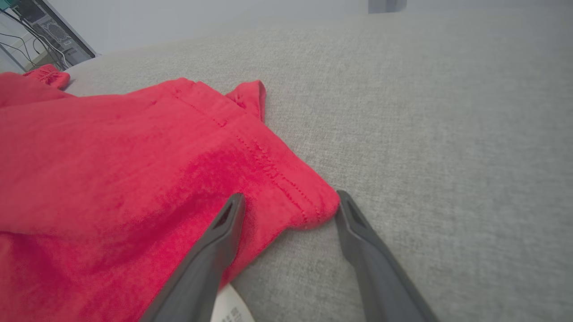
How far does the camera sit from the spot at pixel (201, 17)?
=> 52.8cm
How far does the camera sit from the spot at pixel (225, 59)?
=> 21.9cm
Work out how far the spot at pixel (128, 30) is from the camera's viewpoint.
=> 62.3cm
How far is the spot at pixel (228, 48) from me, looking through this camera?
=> 23.3cm
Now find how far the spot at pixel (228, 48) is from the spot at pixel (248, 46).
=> 2.6cm
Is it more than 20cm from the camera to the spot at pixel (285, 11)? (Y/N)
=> Y
